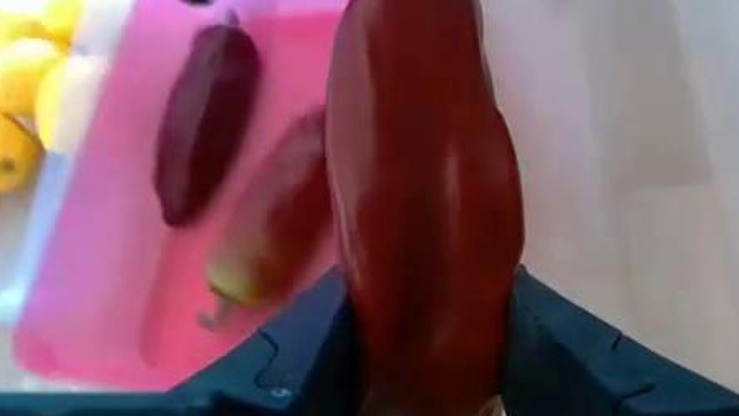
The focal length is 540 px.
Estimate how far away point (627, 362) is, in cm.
6.5
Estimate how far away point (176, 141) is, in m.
0.301
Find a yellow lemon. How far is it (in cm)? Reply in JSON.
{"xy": [14, 68], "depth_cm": 34.1}
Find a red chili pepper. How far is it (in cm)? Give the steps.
Position in the image: (423, 156)
Edges: (336, 208), (518, 188)
Size in pixels = sqrt((518 - 336)^2 + (208 - 188)^2) = 183 px
Physical size ≈ 3.0 cm
Depth = focal length * physical size / size in pixels = 540 * 3.0 / 183 = 8.9 cm
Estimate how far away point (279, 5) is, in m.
0.351
